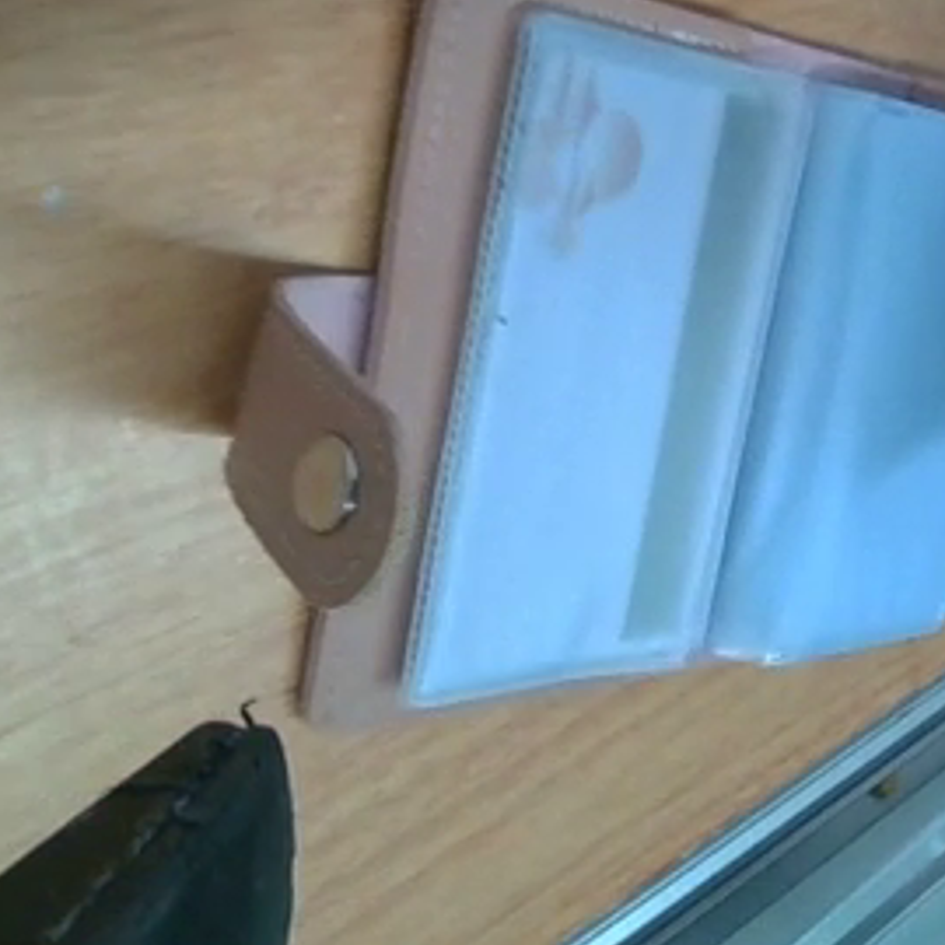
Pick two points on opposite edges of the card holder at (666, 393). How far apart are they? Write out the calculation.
True size: about 10.1 cm
Opposite edges: (558, 681), (741, 27)
Size in pixels = sqrt((741 - 558)^2 + (681 - 27)^2) = 679 px
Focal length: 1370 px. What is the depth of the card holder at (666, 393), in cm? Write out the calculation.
Depth = focal length * true size / size in pixels = 1370 * 10.1 / 679 = 20.4 cm
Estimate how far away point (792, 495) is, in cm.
22.5
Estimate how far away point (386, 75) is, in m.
0.17
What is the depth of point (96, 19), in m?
0.14
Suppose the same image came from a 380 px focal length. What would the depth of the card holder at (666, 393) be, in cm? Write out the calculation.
Depth = focal length * true size / size in pixels = 380 * 10.1 / 679 = 5.7 cm
